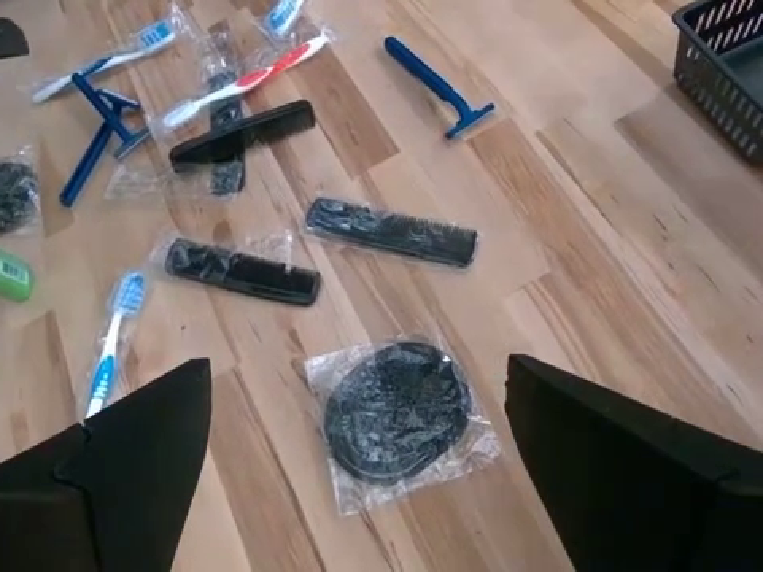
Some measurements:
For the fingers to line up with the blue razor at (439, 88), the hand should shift 83 mm right.
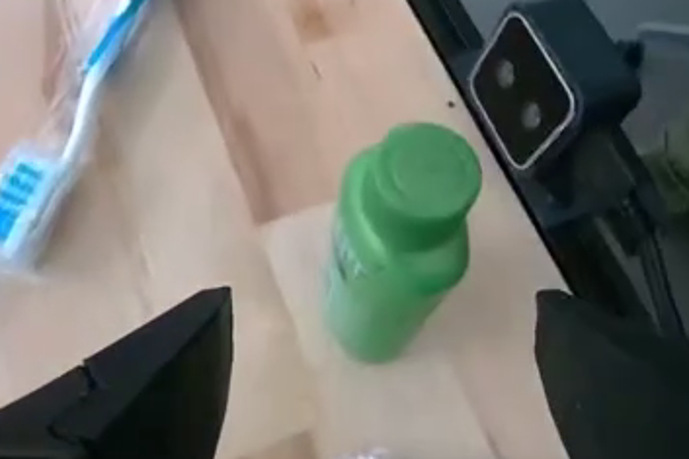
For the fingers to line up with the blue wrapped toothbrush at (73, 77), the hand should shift 111 mm left.
